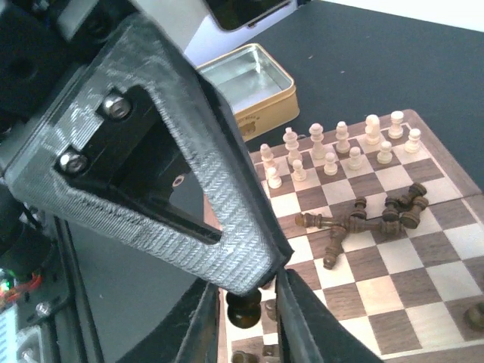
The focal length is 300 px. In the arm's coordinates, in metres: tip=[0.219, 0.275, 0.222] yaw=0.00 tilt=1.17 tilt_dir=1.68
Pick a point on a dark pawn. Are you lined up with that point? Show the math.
Dark pawn: pixel (243, 318)
Spot straight below the gripper: (247, 285)
Error right in the image ≈ 0.000 m
Error up in the image ≈ -0.011 m
Image right, in the arm's axes = (cos(yaw), sin(yaw)) = (cos(0.00), sin(0.00)) = (1.000, 0.000)
Image up, in the arm's axes = (-sin(yaw), cos(yaw)) = (0.000, 1.000)
Move = error right × image right + error up × image up = 0.000 × (1.000, 0.000) + (-0.011) × (0.000, 1.000) = (0.000, -0.011) m
New position = tip + move = (0.219, 0.275) + (0.000, -0.011) = (0.219, 0.264) m
Length of the move = √(0.000² + (-0.011)²) = 0.011 m
Lined up (within 0.02 m)? 0.011 < 0.02, so yes
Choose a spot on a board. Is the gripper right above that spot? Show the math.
Board: pixel (401, 291)
Spot straight below the gripper: (247, 285)
Error right in the image ≈ 0.089 m
Error up in the image ≈ 0.057 m (measured parallel to the ground, though from here the point appears below the landing spot)
Image right, in the arm's axes = (cos(yaw), sin(yaw)) = (cos(0.00), sin(0.00)) = (1.000, 0.000)
Image up, in the arm's axes = (-sin(yaw), cos(yaw)) = (0.000, 1.000)
Move = error right × image right + error up × image up = 0.089 × (1.000, 0.000) + 0.057 × (0.000, 1.000) = (0.089, 0.057) m
New position = tip + move = (0.219, 0.275) + (0.089, 0.057) = (0.308, 0.332) m
Length of the move = √(0.089² + 0.057²) = 0.106 m
Lined up (within 0.02 m)? 0.106 ≥ 0.02, so no
